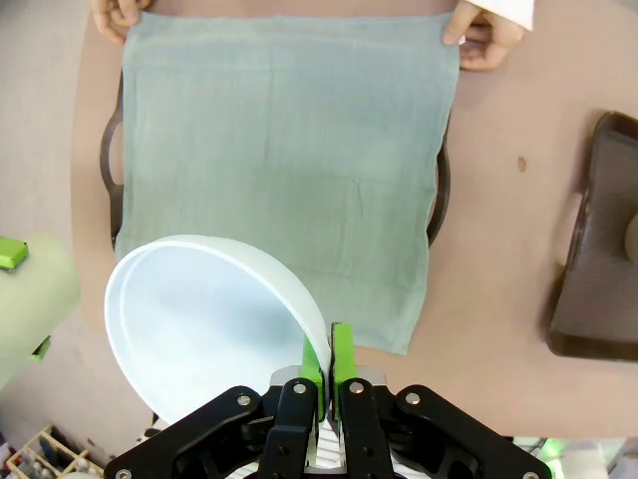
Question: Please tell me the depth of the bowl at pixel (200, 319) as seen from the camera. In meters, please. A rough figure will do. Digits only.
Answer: 0.18

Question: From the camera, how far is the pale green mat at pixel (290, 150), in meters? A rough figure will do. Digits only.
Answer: 0.38

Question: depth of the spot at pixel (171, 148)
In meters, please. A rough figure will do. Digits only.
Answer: 0.41

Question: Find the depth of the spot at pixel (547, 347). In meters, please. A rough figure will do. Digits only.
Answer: 0.38

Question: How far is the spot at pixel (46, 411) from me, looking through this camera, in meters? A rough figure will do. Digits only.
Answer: 2.25

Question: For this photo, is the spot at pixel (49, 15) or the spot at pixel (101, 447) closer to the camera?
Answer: spot at pixel (49, 15)

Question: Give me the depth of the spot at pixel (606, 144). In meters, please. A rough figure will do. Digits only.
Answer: 0.30

